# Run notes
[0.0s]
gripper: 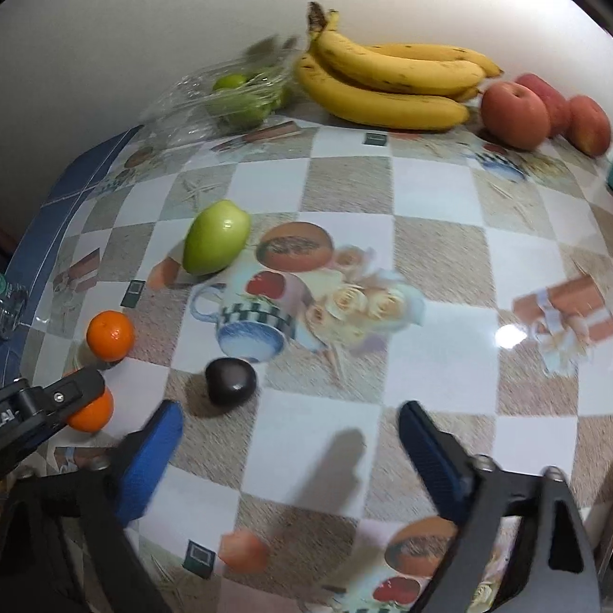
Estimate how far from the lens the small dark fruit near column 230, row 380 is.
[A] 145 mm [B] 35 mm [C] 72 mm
A
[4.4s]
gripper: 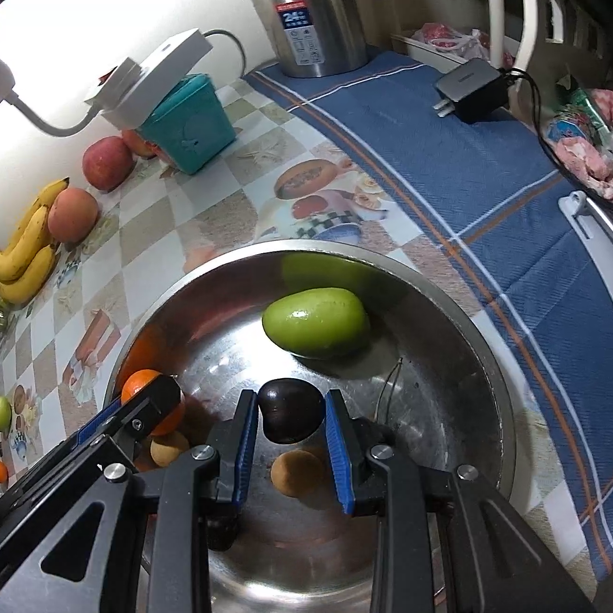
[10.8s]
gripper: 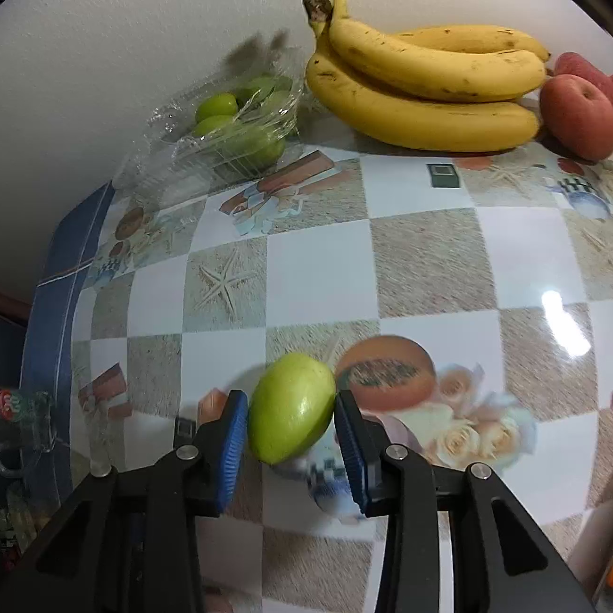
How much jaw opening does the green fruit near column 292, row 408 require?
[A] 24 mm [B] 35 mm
B
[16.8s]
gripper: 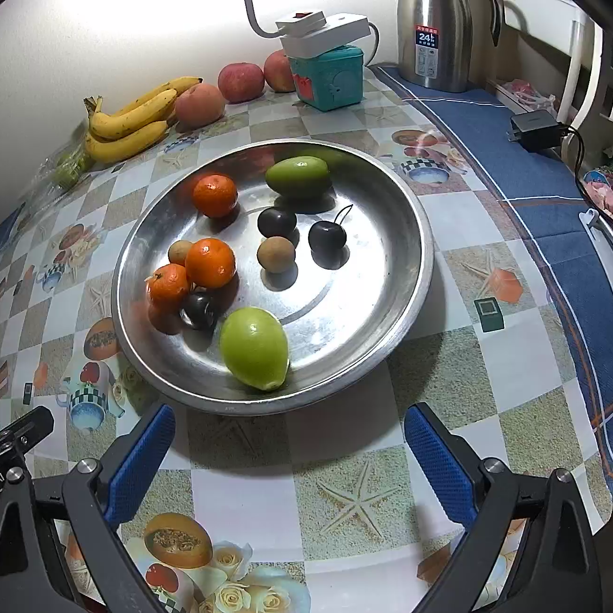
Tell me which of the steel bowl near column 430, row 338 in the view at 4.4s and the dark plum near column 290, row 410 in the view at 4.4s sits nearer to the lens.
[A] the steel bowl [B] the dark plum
B
